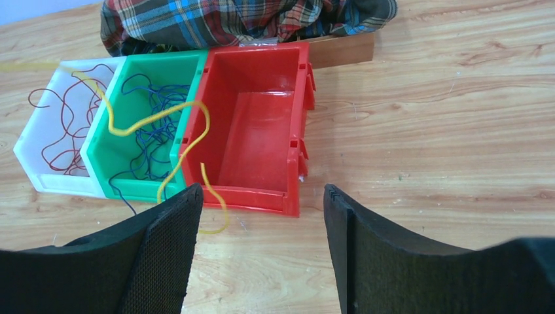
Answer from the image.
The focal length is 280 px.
How far does the red plastic bin seen at column 257, row 87 lie from the point of view of this shot?
37.7 cm
Would lining up on the red plastic bin seen at column 257, row 87 mean heading right? Answer yes or no.
no
How far to the left or right of where the gripper is pointing is the green plastic bin seen at column 172, row 68?
12.7 cm left
How far must you still advance to be level with the green plastic bin seen at column 172, row 68?
23.8 cm
